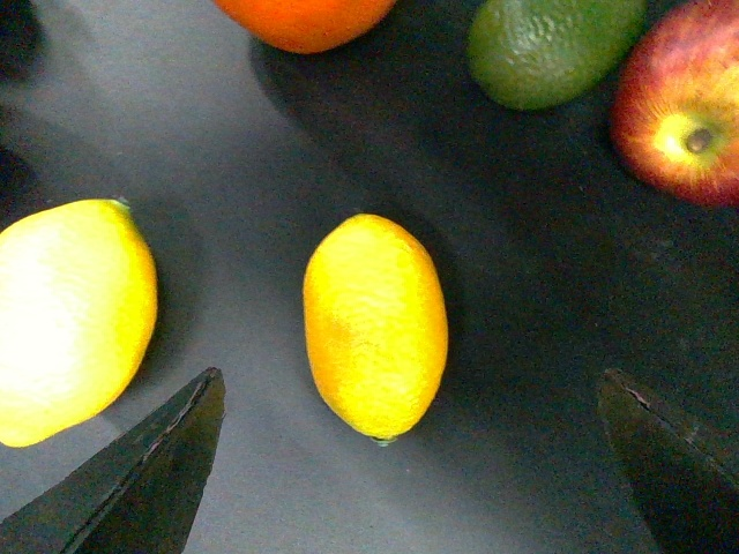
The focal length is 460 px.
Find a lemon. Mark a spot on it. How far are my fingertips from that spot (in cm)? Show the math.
Where the fingertips would meet: at (405, 385), depth: about 10.0 cm
Lemon: at (377, 327), depth: about 15.2 cm
Ahead = object depth - fingertip depth = 15.2 - 10.0 = 5.2 cm
Right of the fingertips: about -0.5 cm
Down from the fingertips: about -0.8 cm
Total distance = sqrt(ahead^2 + right^2 + down^2) = sqrt(5.2^2 + (-0.5)^2 + (-0.8)^2) = 5.3 cm
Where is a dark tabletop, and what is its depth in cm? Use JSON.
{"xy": [231, 173], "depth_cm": 21.5}
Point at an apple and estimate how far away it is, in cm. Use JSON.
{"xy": [681, 103], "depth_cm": 15.9}
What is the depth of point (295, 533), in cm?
18.5
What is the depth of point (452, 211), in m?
0.209
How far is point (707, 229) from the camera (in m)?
0.204
